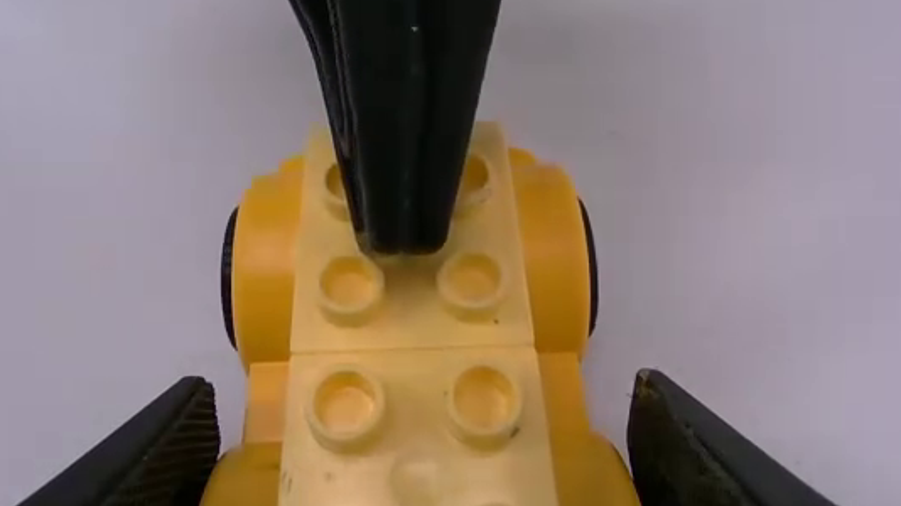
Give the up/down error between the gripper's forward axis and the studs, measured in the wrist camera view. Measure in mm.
21mm up.
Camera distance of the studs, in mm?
88mm.
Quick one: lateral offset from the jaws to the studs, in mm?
10mm left.
